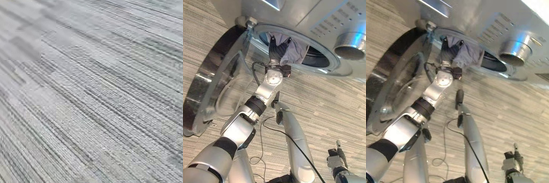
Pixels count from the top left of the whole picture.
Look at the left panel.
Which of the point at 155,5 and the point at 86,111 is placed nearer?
the point at 86,111

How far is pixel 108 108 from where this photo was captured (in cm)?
65.8

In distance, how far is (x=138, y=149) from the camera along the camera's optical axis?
0.597 metres

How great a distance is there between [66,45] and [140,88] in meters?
0.222

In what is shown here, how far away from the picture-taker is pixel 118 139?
0.611 m

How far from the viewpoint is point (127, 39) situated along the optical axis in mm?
772

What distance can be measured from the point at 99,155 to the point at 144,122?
0.356 ft

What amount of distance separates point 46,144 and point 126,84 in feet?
0.703

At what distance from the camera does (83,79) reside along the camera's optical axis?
2.347 ft

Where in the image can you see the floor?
[105,100]

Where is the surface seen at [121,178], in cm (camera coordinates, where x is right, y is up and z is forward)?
(4.5, -14.7, 56.5)

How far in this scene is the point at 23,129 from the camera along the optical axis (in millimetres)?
650

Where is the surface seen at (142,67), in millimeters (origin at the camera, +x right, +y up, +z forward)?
(106, 56, 717)

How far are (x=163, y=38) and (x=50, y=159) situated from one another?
391 millimetres

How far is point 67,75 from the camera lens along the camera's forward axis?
730 millimetres

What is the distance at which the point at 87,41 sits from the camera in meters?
0.788
